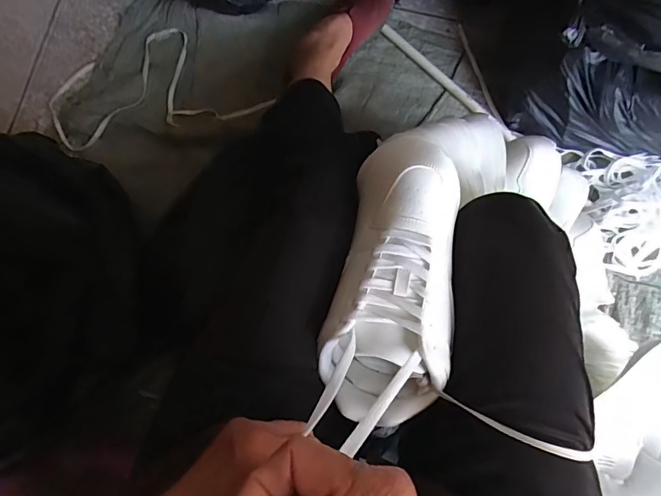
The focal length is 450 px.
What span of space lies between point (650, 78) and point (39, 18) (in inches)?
56.35

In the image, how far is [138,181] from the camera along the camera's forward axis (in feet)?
2.933

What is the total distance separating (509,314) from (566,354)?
0.055m

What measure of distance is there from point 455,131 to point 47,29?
1.237 m

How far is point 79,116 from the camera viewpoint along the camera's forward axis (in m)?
1.113

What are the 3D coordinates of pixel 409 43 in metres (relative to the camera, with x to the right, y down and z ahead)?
(0.160, -0.413, 0.912)

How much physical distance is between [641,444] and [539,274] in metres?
0.343

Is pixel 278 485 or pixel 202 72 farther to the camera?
pixel 202 72

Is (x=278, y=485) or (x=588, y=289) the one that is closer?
(x=278, y=485)

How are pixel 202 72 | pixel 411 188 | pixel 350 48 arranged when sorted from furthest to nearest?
pixel 202 72
pixel 350 48
pixel 411 188

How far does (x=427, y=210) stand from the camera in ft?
1.329

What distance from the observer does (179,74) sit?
1.015m

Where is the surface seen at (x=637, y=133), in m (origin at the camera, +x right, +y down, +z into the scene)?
(0.482, -0.180, 0.702)

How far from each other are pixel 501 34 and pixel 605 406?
0.651m

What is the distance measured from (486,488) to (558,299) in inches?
6.63

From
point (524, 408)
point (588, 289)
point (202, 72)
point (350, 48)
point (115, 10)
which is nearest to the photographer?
point (524, 408)

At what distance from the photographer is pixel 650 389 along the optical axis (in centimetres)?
53.9

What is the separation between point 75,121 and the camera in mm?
1109

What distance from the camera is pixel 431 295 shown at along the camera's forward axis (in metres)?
0.374

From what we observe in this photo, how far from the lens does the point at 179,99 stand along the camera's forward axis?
3.313ft

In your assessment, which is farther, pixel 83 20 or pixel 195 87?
pixel 83 20

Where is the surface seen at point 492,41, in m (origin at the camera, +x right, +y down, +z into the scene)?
(0.306, -0.390, 0.850)

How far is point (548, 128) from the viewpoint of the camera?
2.531 ft
